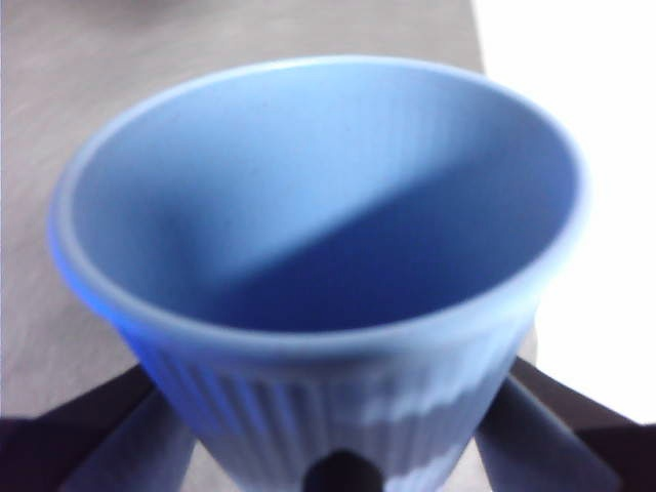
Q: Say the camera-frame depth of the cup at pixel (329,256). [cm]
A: about 12.7 cm
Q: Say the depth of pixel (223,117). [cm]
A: about 10.1 cm
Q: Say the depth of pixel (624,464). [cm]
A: about 5.5 cm
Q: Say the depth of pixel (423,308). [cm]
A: about 12.2 cm
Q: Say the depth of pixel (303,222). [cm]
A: about 12.1 cm
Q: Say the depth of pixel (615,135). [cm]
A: about 55.9 cm
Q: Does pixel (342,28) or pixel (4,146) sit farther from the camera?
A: pixel (342,28)
